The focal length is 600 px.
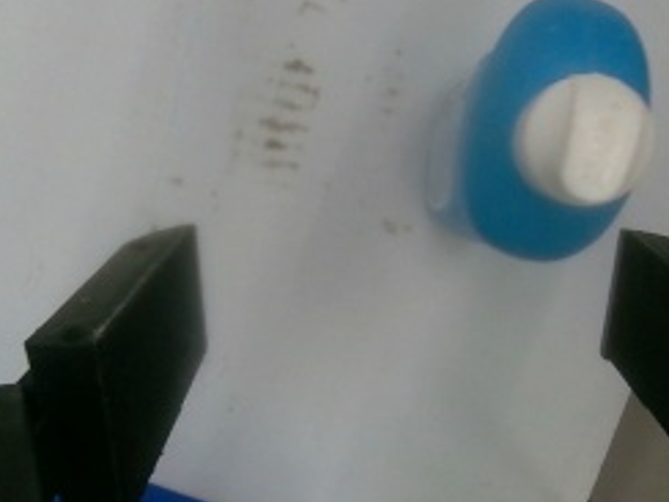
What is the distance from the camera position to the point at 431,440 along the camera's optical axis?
354 millimetres

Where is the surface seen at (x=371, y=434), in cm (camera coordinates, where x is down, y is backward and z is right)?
(11.0, -35.6, 2.2)

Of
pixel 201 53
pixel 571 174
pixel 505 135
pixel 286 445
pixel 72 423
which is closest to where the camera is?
pixel 72 423

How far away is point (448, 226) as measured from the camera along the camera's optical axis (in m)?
0.339

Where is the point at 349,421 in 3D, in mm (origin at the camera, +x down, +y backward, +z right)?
(101, -356, 9)

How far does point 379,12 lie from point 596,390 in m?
0.250

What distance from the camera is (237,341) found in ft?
1.163

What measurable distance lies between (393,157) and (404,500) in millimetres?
205

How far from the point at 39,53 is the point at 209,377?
0.696 ft

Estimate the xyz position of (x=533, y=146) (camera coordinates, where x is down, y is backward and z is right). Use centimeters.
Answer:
(-2.6, -14.8, 5.0)

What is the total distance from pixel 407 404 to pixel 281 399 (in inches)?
2.95

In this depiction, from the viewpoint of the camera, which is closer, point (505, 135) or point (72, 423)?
point (72, 423)

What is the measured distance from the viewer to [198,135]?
34.2 cm

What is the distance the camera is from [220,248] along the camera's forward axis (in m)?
0.349

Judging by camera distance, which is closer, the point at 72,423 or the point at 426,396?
the point at 72,423

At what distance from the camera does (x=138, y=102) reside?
34.2 cm

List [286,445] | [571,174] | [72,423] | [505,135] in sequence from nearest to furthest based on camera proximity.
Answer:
[72,423] → [571,174] → [505,135] → [286,445]

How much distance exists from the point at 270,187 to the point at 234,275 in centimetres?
5.5

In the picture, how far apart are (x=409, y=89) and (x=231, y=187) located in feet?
0.379

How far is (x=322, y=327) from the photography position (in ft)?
1.149

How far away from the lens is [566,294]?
34.0 centimetres

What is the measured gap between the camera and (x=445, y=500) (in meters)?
0.358

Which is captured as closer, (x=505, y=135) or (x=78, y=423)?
(x=78, y=423)
